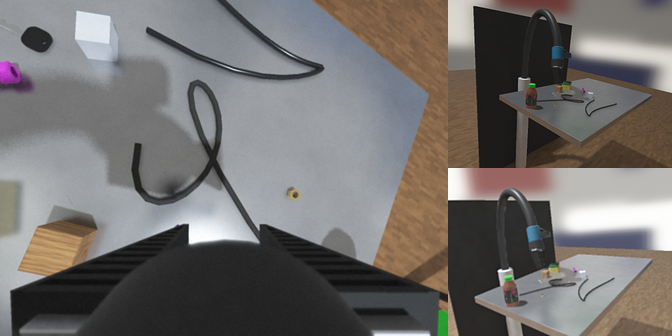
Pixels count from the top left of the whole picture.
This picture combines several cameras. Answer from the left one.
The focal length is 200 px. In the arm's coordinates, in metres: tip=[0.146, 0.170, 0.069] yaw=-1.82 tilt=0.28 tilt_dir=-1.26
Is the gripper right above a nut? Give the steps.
Nut: at (296, 194)
Going straight down, the gripper lands at: (206, 219)
Gap right in the picture ~ 0.113 m
Gap up in the picture ~ 0.027 m
Picture right, in the arm's axes = (cos(yaw), sin(yaw)) = (cos(-1.82), sin(-1.82)) = (-0.247, -0.969)
Picture up, in the arm's axes = (-sin(yaw), cos(yaw)) = (0.969, -0.247)
Move = gap right * picture right + gap up * picture up = 0.113 * (-0.247, -0.969) + 0.027 * (0.969, -0.247) = (-0.002, -0.116) m
New position = tip + move = (0.146, 0.170) + (-0.002, -0.116) = (0.144, 0.054) m
Length of the move = sqrt((-0.002)**2 + (-0.116)**2) = 0.116 m
Lined up (within 0.02 m)? 0.116 >= 0.02, so no
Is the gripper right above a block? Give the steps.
Block: at (56, 248)
Going straight down, the gripper lands at: (206, 219)
Gap right in the picture ~ -0.125 m
Gap up in the picture ~ -0.014 m
Picture right, in the arm's axes = (cos(yaw), sin(yaw)) = (cos(-1.82), sin(-1.82)) = (-0.247, -0.969)
Picture up, in the arm's axes = (-sin(yaw), cos(yaw)) = (0.969, -0.247)
Move = gap right * picture right + gap up * picture up = -0.125 * (-0.247, -0.969) + (-0.014) * (0.969, -0.247) = (0.017, 0.125) m
New position = tip + move = (0.146, 0.170) + (0.017, 0.125) = (0.163, 0.295) m
Length of the move = sqrt(0.017**2 + 0.125**2) = 0.126 m
Lined up (within 0.02 m)? 0.126 >= 0.02, so no
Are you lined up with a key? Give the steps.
Key: at (31, 37)
Going straight down, the gripper lands at: (206, 219)
Gap right in the picture ~ -0.178 m
Gap up in the picture ~ 0.184 m
Picture right, in the arm's axes = (cos(yaw), sin(yaw)) = (cos(-1.82), sin(-1.82)) = (-0.247, -0.969)
Picture up, in the arm's axes = (-sin(yaw), cos(yaw)) = (0.969, -0.247)
Move = gap right * picture right + gap up * picture up = -0.178 * (-0.247, -0.969) + 0.184 * (0.969, -0.247) = (0.222, 0.127) m
New position = tip + move = (0.146, 0.170) + (0.222, 0.127) = (0.368, 0.297) m
Length of the move = sqrt(0.222**2 + 0.127**2) = 0.256 m
Lined up (within 0.02 m)? 0.256 >= 0.02, so no
